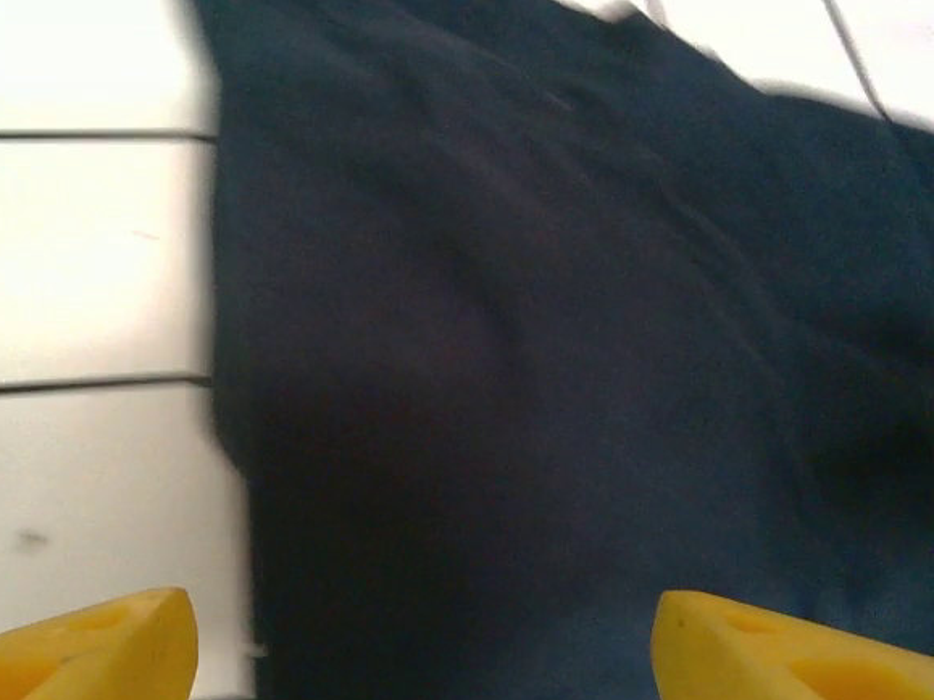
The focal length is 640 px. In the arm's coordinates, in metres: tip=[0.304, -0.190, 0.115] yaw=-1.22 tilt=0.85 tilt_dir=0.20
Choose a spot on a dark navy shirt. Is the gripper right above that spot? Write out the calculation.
Dark navy shirt: at (547, 400)
Where the gripper would land: (362, 631)
Gap right in the picture ≈ 0.060 m
Gap up in the picture ≈ 0.075 m
Picture right, in the arm's axes = (cos(yaw), sin(yaw)) = (cos(-1.22), sin(-1.22)) = (0.344, -0.939)
Picture up, in the arm's axes = (-sin(yaw), cos(yaw)) = (0.939, 0.344)
Move = gap right × picture right + gap up × picture up = 0.060 × (0.344, -0.939) + 0.075 × (0.939, 0.344) = (0.091, -0.031) m
New position = tip + move = (0.304, -0.190) + (0.091, -0.031) = (0.395, -0.221) m
Distance to move = √(0.091² + (-0.031)²) = 0.096 m
Lined up (within 0.02 m)? 0.096 ≥ 0.02, so no
